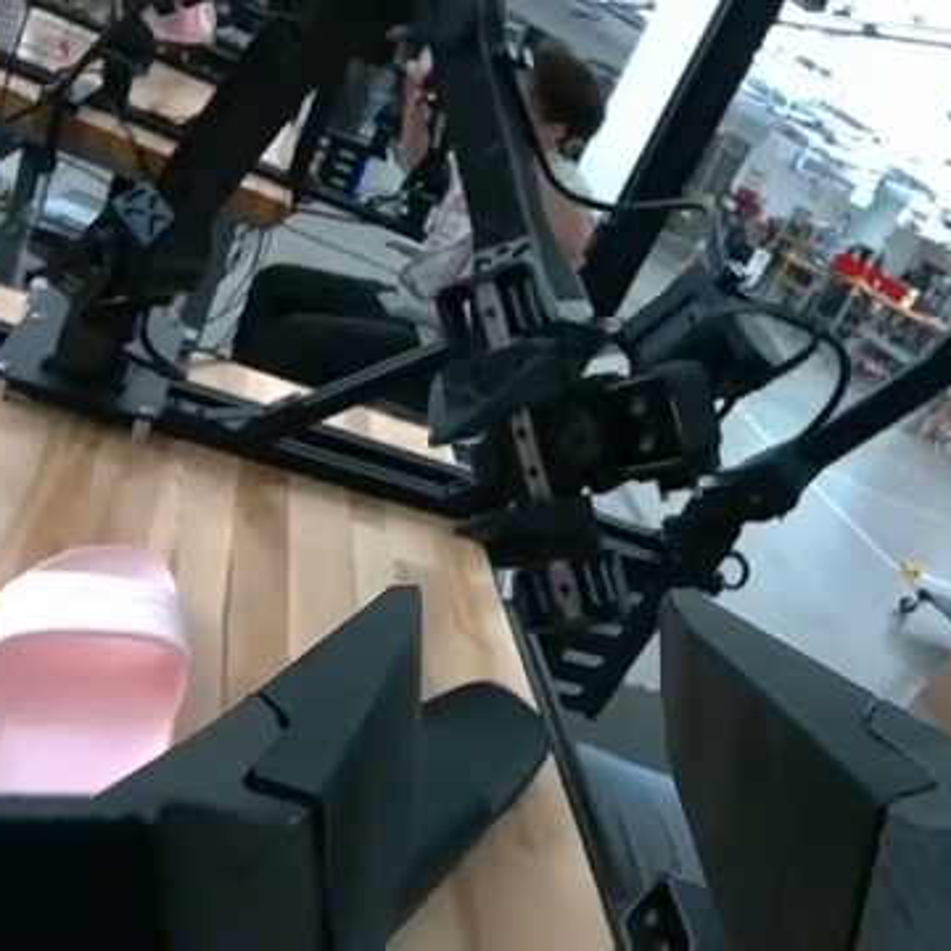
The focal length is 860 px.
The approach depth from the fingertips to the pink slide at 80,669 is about 11.0 inches.
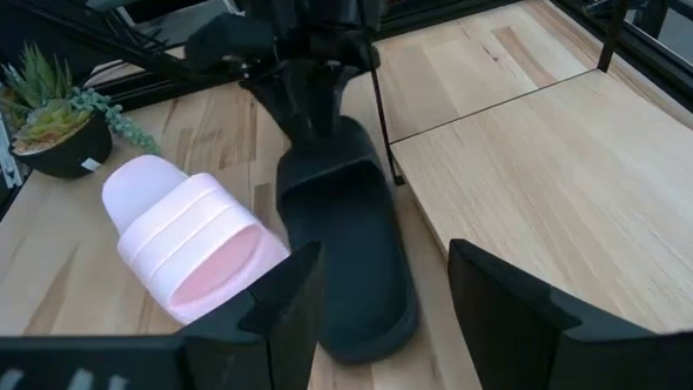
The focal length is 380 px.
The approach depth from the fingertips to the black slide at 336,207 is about 7.6 inches.
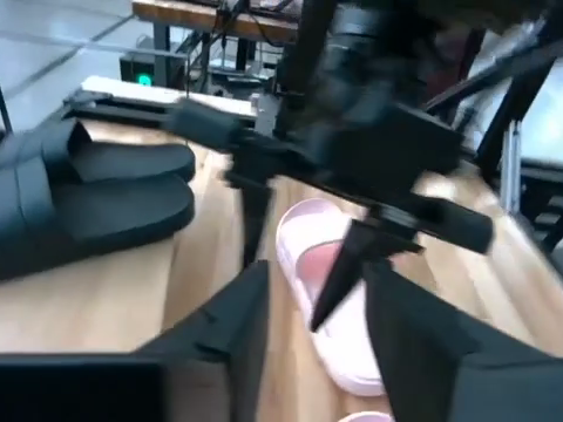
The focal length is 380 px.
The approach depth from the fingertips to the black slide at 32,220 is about 7.6 inches.
